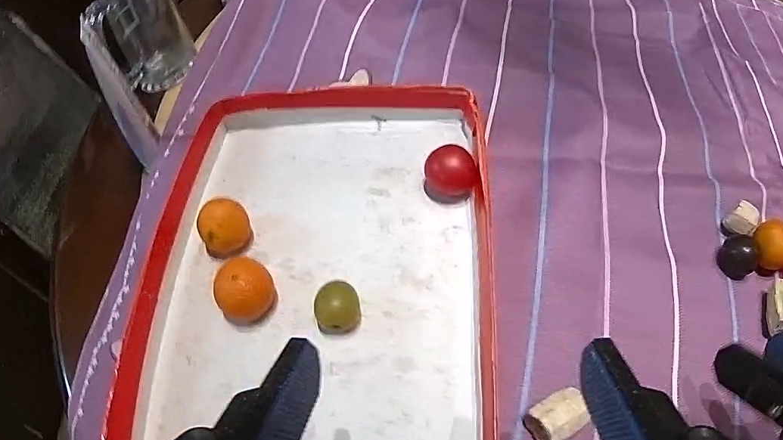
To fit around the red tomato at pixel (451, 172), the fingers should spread 3.2 cm.
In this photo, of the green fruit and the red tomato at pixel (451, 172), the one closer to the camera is the green fruit.
